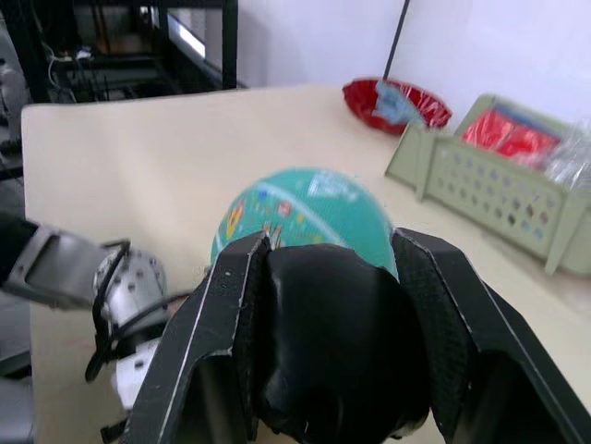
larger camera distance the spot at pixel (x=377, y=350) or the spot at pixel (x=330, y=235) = The spot at pixel (x=330, y=235)
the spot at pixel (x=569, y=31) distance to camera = 0.651m
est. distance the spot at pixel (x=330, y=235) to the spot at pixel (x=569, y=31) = 0.695m
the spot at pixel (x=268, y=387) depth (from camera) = 0.065m
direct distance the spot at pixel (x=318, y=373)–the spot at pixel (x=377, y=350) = 0.012m
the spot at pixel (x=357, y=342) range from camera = 0.068m
